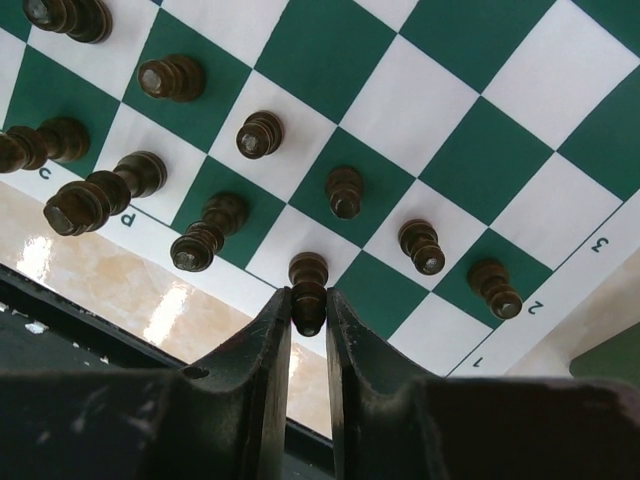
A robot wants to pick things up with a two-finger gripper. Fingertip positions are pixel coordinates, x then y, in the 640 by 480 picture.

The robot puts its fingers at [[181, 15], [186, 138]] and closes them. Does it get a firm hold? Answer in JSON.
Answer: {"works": true}

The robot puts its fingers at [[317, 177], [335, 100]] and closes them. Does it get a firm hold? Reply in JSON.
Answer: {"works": false, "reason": "misses"}

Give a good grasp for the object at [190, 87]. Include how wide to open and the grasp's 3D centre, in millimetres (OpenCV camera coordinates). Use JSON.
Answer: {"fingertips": [[136, 78], [226, 80]], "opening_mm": 33, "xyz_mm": [-49, -58, 138]}

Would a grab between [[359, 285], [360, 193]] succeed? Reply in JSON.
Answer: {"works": false, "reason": "misses"}

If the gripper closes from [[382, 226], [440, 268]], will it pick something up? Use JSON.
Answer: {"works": true}

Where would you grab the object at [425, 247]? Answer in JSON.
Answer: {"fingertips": [[375, 255], [460, 219]]}

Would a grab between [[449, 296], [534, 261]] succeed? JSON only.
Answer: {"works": true}

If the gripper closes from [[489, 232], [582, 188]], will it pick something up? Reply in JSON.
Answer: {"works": false, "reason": "misses"}

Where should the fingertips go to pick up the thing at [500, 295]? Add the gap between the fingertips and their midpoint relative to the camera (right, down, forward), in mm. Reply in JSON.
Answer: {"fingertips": [[483, 312], [495, 245]], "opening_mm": 32, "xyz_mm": [71, 15, 163]}

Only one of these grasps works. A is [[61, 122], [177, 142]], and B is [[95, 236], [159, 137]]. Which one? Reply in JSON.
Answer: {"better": "B", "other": "slips"}

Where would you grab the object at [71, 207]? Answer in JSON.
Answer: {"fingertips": [[78, 166], [159, 208]]}

